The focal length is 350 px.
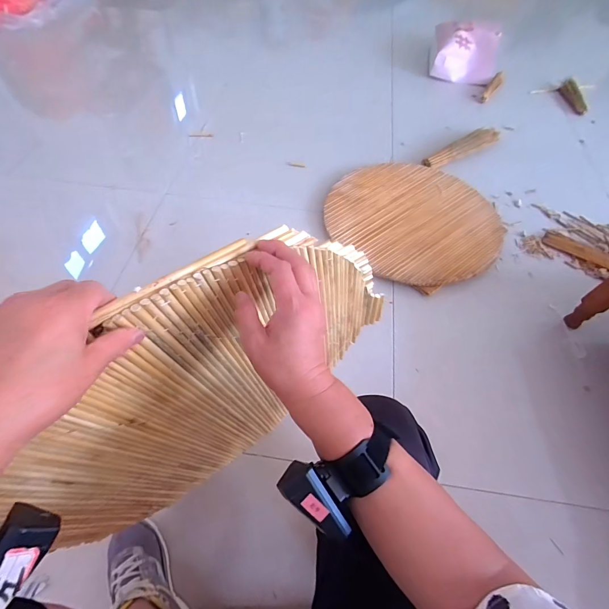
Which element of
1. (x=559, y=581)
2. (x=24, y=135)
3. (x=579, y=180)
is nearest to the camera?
(x=559, y=581)

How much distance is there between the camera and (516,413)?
1.009 m

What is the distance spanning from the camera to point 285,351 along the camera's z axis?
29.7 cm

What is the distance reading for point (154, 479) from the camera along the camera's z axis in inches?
21.42

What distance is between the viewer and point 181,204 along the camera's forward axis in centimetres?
118.2

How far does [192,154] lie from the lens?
1.336 metres

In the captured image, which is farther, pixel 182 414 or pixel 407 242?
pixel 407 242

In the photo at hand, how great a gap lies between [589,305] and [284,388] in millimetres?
876

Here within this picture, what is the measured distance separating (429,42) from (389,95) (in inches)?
18.70

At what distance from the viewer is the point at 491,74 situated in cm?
162.2

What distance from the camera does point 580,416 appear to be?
86.6 cm

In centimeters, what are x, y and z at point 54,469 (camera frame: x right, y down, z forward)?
(-26.3, 17.3, 37.2)

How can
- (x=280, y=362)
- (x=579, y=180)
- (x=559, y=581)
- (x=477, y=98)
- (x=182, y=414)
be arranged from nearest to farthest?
(x=280, y=362), (x=182, y=414), (x=559, y=581), (x=579, y=180), (x=477, y=98)

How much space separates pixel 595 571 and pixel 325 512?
0.720 meters

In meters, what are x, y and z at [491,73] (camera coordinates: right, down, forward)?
(0.866, -1.071, 1.637)

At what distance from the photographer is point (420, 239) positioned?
1.070m

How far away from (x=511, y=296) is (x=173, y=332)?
0.989m

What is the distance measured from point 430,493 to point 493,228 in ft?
3.298

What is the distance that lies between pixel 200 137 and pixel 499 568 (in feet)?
4.847

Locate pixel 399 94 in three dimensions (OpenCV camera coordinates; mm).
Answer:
(412, -915, 1542)

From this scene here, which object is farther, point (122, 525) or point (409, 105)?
point (409, 105)

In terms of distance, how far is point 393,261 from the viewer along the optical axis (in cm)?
103.9

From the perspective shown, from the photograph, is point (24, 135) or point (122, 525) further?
point (24, 135)
